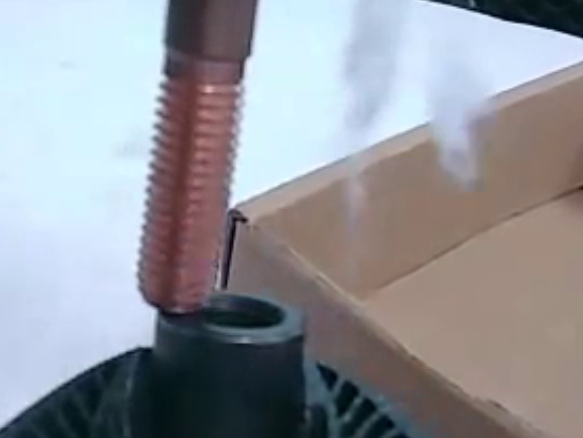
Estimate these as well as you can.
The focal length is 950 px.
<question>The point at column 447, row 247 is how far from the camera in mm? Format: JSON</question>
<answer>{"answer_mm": 279}</answer>
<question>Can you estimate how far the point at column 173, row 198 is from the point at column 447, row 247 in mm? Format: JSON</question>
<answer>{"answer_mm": 175}</answer>
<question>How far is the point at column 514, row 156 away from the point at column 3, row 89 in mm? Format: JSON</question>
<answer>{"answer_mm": 181}</answer>
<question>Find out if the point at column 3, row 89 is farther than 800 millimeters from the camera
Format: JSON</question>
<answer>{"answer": false}</answer>
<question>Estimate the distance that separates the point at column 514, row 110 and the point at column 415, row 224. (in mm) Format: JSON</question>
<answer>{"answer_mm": 53}</answer>
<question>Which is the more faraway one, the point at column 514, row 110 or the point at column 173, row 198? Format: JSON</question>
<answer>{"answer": "point at column 514, row 110"}</answer>
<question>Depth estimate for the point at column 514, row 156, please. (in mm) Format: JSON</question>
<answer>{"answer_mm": 293}</answer>
